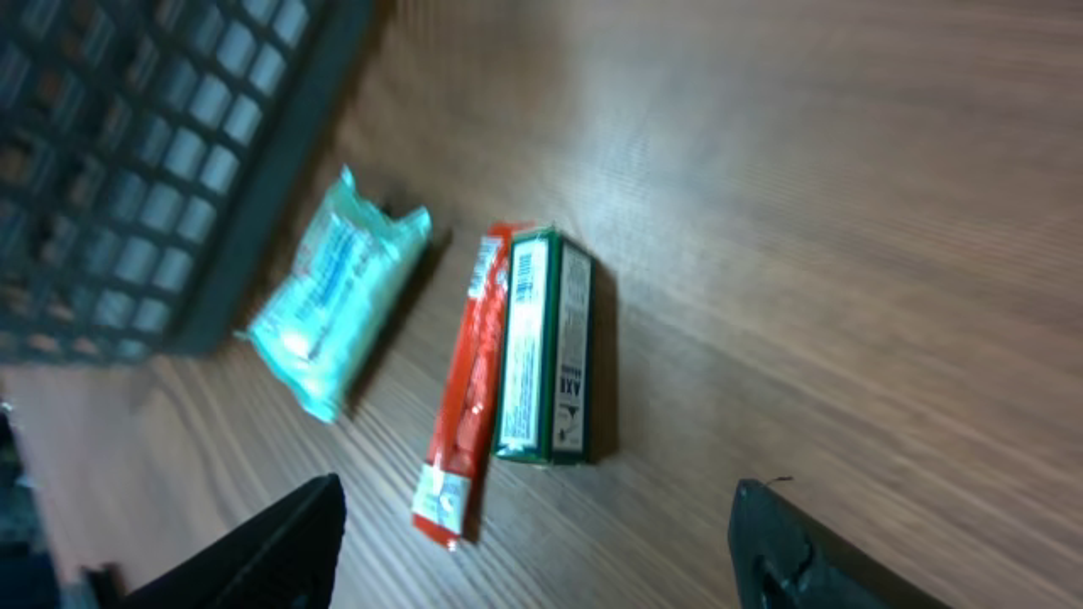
Relative to the camera, what is the 3D location of the barcode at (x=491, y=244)? Give three values in inches along the axes x right, y down, z forward.
(-0.9, -1.2, 10.8)

